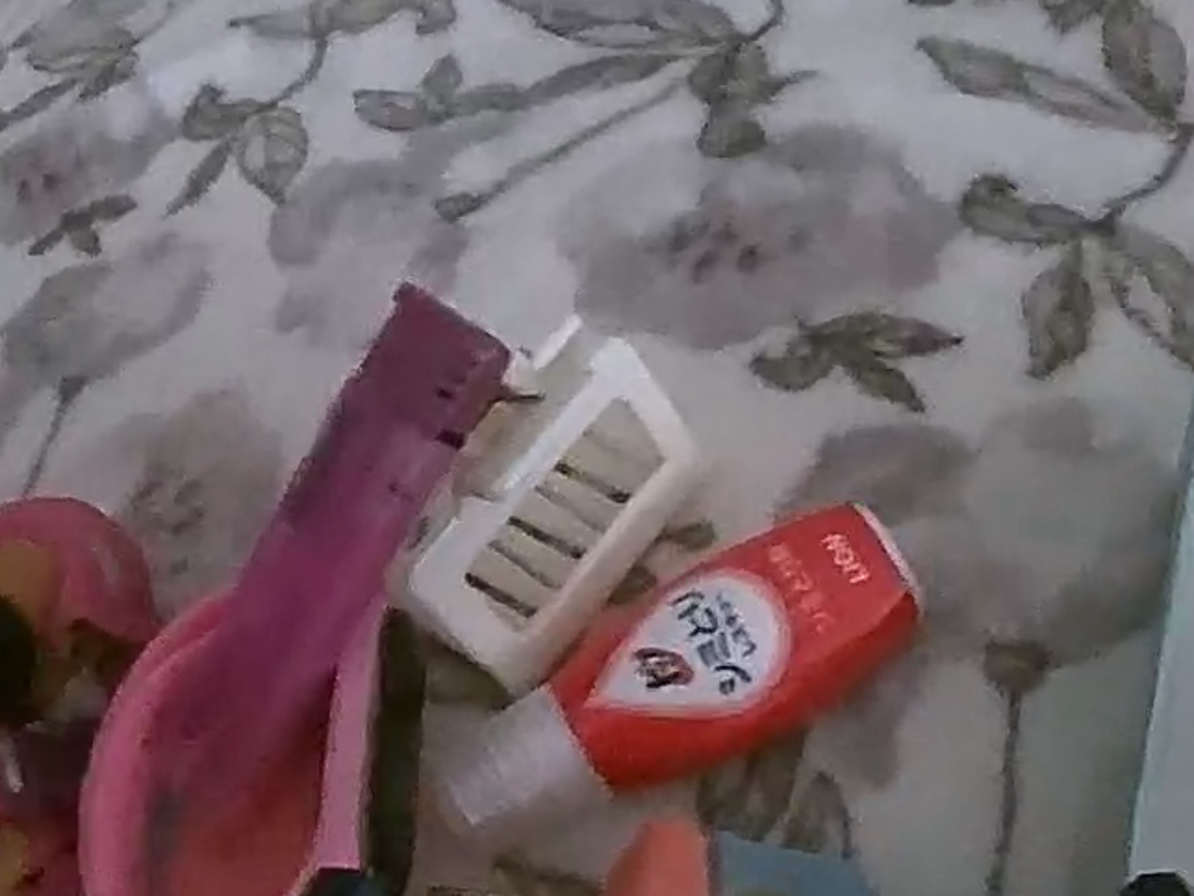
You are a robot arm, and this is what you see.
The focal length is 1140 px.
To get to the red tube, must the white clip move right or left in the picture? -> right
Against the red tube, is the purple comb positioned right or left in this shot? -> left
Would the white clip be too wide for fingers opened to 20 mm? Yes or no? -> Yes.
